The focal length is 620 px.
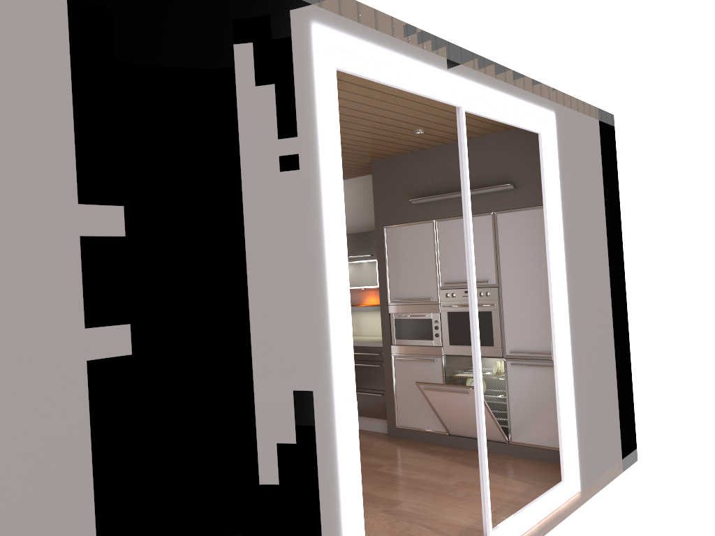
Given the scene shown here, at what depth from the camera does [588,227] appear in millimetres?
4650

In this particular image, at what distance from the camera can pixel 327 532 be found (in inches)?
96.3

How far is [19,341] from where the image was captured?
1642 mm

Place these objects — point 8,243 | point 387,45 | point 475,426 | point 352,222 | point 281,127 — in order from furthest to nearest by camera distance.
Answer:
point 352,222
point 475,426
point 387,45
point 281,127
point 8,243

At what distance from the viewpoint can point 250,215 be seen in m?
2.25

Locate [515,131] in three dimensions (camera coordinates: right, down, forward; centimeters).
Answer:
(129, -111, 505)

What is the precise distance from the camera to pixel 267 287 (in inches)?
90.1

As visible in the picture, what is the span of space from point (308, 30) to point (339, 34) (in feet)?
0.62

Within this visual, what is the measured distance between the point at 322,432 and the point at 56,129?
4.75ft

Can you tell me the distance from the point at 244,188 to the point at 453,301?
3.53 meters

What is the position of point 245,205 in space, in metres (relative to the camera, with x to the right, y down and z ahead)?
(-0.40, -0.23, 2.23)

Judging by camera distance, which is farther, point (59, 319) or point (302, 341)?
point (302, 341)

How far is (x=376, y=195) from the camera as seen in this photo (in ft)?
19.8

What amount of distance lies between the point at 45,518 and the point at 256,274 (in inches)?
39.2

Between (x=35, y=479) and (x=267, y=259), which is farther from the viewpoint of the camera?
(x=267, y=259)

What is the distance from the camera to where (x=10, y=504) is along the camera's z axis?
1.60 meters

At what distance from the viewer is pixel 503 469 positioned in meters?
4.84

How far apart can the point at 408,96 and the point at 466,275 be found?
6.42 feet

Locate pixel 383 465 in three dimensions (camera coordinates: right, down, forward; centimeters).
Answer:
(22, 164, 512)

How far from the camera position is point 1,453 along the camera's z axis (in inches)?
62.8

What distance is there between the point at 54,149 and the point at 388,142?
3768 mm

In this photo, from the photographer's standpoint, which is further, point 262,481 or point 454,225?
point 454,225

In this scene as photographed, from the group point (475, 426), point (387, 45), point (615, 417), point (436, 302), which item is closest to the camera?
point (387, 45)
